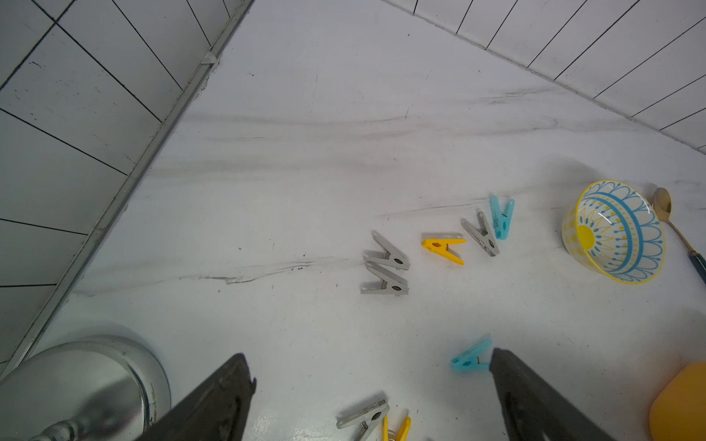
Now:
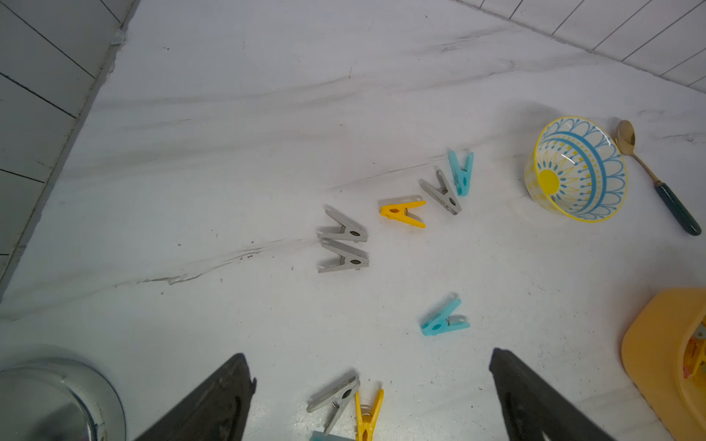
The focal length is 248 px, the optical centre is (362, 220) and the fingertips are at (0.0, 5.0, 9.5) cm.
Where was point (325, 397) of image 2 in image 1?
[355, 416]
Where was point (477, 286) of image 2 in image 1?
[508, 329]
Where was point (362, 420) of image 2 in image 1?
out of view
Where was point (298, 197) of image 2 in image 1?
[349, 220]
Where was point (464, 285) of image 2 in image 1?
[495, 326]
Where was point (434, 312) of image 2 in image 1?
[464, 348]
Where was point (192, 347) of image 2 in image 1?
[238, 346]
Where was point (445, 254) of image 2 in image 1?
[480, 293]
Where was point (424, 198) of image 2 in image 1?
[464, 236]
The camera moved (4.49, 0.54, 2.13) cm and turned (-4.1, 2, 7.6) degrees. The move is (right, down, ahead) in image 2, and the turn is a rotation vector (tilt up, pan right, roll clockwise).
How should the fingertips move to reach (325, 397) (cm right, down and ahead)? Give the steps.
In image 1: (355, 416)
Lens distortion: small
With the camera's turn undone = (355, 416) rotated by (4.1, -2, -7.6) degrees = (370, 388)
Disparity in x = 370 - 325 = 45 px
Pixels from centre = 370 - 362 = 8 px
Depth = (focal length * move right - pixels from centre * move ahead) / disparity = (248 * 4.49 - 8 * 2.13) / 45 = (1113.52 - 17.04) / 45 = 1096.48 / 45 = 24.4 cm
Right of the camera ≈ -3.6 cm
Down from the camera ≈ 16.3 cm
From the fingertips = (right, down, depth) - fingertips = (-3.6, 16.3, 24.4) - (0.0, 5.0, 9.5) = (-3.6, 11.3, 14.9) cm
If I closed now, would that point be between the fingertips? no
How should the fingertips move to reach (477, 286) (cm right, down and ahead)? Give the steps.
In image 1: (508, 329)
Lens distortion: small
With the camera's turn undone = (508, 329) rotated by (4.1, -2, -7.6) degrees = (504, 288)
Disparity in x = 504 - 477 = 27 px
Pixels from centre = 504 - 362 = 142 px
Depth = (focal length * move right - pixels from centre * move ahead) / disparity = (248 * 4.49 - 142 * 2.13) / 27 = (1113.52 - 302.46) / 27 = 811.06 / 27 = 30.0 cm
Right of the camera ≈ 13.8 cm
Down from the camera ≈ 7.4 cm
From the fingertips = (right, down, depth) - fingertips = (13.8, 7.4, 30.0) - (0.0, 5.0, 9.5) = (13.8, 2.4, 20.5) cm
If I closed now, would that point be between the fingertips? no
